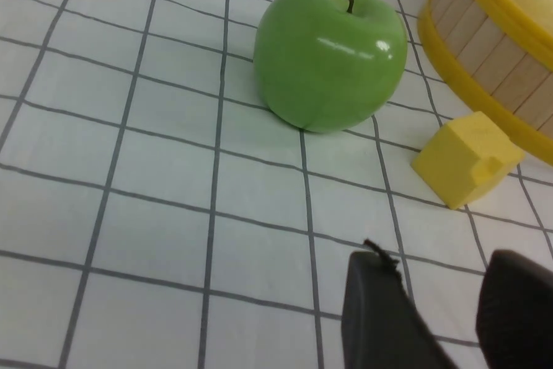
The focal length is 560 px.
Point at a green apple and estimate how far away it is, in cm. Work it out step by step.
Position in the image: (330, 42)
Edges: (262, 18), (391, 94)
Apparent span = √((391 - 262)² + (94 - 18)²) = 150 px
Actual span ≈ 7.6 cm
Depth = focal length × actual span / apparent span = 560 × 7.6 / 150 = 28.4 cm
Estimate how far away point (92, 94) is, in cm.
27.7
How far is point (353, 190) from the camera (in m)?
0.288
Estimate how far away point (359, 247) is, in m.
0.263
